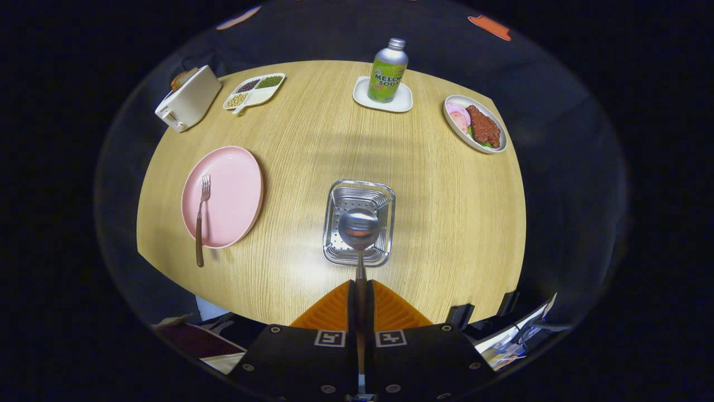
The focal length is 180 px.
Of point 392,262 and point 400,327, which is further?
point 392,262

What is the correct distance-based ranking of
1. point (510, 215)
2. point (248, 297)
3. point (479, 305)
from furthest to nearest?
1. point (510, 215)
2. point (479, 305)
3. point (248, 297)

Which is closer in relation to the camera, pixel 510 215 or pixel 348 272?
pixel 348 272

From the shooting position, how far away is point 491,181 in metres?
0.328

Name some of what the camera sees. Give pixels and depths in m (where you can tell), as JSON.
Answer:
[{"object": "pink plate", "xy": [234, 190], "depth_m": 0.271}, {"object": "fork", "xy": [201, 218]}, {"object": "spoon", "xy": [359, 234]}, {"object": "table", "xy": [446, 223], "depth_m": 0.297}, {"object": "wire holder", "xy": [335, 223]}]

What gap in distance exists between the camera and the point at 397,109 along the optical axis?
0.335 m

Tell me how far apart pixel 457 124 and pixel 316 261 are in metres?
0.424

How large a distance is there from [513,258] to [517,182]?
22.2 cm

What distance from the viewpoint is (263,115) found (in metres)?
0.312

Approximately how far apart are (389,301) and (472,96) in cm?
65.2

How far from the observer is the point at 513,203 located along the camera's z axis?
1.057 feet

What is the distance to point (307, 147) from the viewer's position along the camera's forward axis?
0.308 meters

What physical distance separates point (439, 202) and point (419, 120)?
0.691 ft

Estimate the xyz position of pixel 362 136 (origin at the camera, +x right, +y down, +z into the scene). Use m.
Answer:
(0.002, -0.157, 0.322)

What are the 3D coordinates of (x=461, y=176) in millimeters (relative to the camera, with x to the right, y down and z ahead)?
(200, -75, 324)

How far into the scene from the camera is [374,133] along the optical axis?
0.325 metres

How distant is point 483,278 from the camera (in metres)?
0.276

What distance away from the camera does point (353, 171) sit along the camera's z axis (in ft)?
1.005
